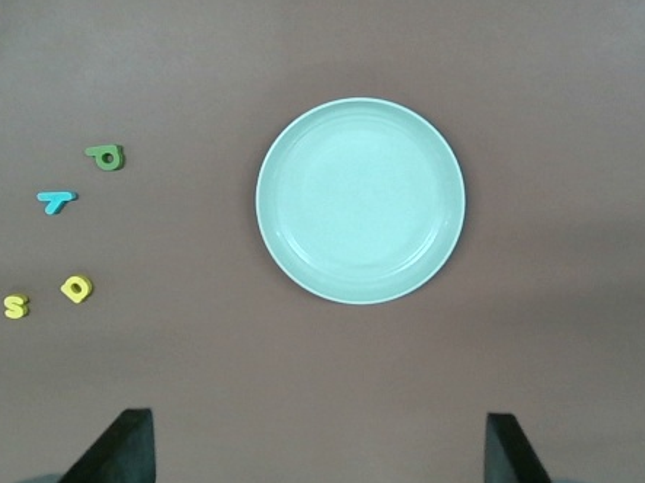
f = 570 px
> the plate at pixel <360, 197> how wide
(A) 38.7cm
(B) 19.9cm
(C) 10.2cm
(B)
